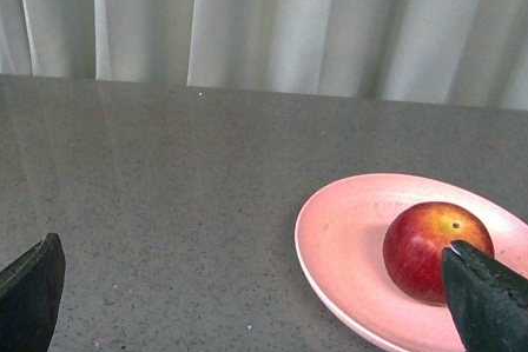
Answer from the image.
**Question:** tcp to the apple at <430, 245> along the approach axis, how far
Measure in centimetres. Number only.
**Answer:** 19.6

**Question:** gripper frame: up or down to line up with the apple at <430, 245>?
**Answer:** down

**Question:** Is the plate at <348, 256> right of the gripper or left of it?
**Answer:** right

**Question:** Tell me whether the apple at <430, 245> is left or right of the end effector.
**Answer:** right

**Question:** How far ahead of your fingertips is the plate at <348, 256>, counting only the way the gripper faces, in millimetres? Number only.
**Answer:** 247

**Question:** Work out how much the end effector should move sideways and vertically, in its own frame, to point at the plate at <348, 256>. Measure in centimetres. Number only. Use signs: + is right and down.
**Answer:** [12.2, 22.4]

